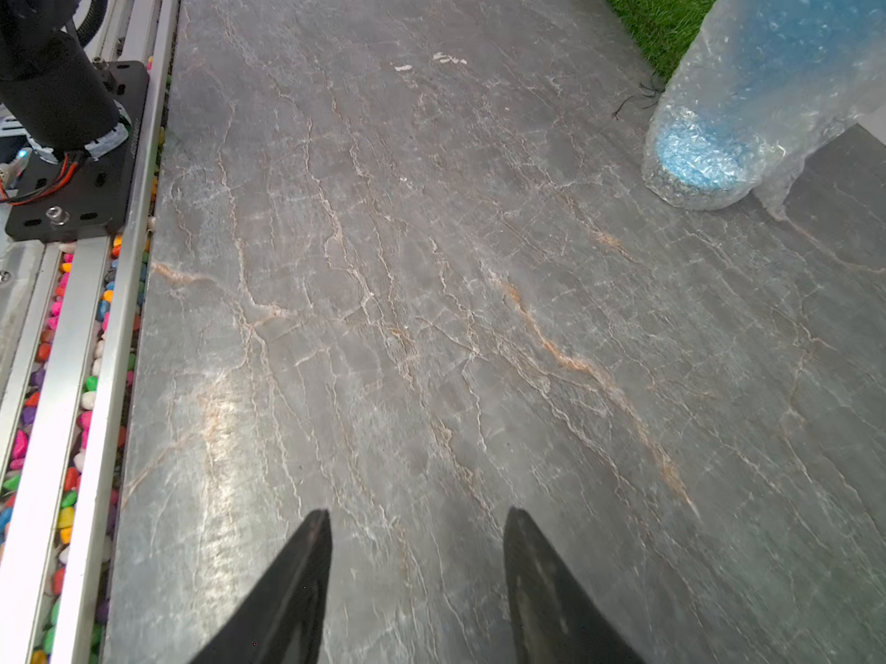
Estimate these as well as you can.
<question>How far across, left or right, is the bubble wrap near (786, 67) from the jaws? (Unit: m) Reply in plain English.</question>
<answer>The horizontal offset in the image from the tool tip to the bubble wrap near (786, 67) is 0.220 meters right.</answer>
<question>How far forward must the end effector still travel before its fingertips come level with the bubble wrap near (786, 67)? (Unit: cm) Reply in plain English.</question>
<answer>The approach-axis offset between the TCP and the bubble wrap near (786, 67) is 20.1 centimeters.</answer>
